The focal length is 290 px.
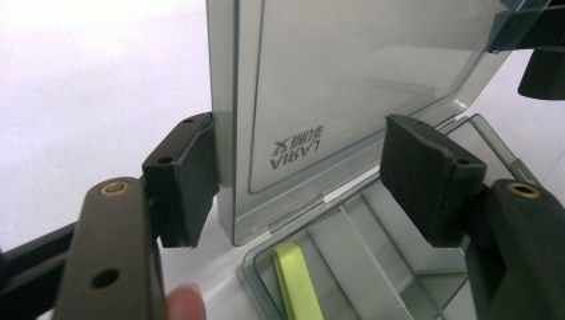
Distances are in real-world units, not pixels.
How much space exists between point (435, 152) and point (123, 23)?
0.199 metres

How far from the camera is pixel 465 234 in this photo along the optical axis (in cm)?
7.5

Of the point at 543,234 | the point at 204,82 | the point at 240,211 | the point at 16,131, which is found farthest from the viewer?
the point at 204,82

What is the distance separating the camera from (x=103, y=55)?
170 mm

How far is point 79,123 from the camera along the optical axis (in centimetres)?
14.9

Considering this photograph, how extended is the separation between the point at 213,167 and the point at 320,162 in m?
0.049

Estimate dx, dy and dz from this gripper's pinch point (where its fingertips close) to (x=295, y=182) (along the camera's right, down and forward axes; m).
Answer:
(0.000, 0.014, 0.013)

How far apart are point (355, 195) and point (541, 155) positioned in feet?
0.785

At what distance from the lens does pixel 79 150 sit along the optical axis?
144 mm

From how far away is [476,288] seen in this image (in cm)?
6.5

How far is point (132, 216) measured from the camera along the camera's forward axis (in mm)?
61

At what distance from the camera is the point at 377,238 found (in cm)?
18.1

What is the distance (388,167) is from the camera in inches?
3.93

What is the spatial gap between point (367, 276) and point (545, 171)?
0.863 ft

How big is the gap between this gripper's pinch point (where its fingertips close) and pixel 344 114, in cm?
2.4

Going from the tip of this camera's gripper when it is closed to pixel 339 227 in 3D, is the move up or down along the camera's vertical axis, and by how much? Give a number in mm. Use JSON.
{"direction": "down", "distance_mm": 36}

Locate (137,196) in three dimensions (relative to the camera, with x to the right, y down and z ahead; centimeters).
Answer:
(-3.3, 0.8, 6.6)

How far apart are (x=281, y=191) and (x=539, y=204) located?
7.9cm

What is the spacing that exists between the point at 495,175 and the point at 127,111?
245 mm

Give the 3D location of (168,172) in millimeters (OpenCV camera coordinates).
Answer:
(-28, 3, 70)

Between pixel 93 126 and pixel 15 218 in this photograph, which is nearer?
pixel 15 218

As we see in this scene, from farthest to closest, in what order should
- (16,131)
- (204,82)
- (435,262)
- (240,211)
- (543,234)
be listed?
(204,82), (435,262), (16,131), (240,211), (543,234)

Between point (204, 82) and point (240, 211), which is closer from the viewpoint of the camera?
point (240, 211)

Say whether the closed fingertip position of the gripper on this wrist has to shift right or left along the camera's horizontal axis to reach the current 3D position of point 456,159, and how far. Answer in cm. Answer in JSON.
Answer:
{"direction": "right", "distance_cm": 3.8}

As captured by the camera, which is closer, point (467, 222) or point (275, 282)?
point (467, 222)

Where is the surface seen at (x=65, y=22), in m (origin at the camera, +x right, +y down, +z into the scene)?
(-0.129, -0.082, 0.171)

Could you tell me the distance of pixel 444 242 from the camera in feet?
0.255
